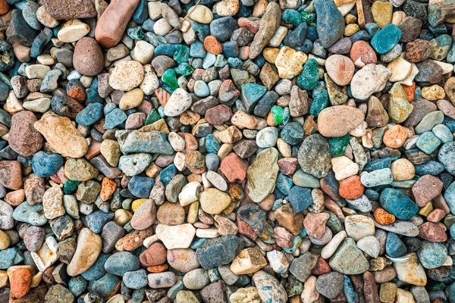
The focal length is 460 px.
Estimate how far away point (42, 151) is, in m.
0.444
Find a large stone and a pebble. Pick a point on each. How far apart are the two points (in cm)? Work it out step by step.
Large stone: at (262, 175), depth ≈ 42.6 cm
Pebble: at (88, 57), depth ≈ 43.6 cm
Difference in the image plane ≈ 19.7 cm
Depth difference = 43.6 - 42.6 = 1.0 cm
Distance = √(difference in the image plane² + depth difference²) = √(19.7² + 1.0²) = 19.7 cm
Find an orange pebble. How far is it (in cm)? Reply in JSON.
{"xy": [20, 282], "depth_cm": 42.2}
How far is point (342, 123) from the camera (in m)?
0.411
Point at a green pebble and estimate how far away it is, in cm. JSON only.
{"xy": [309, 75], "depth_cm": 42.1}
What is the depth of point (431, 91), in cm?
42.6
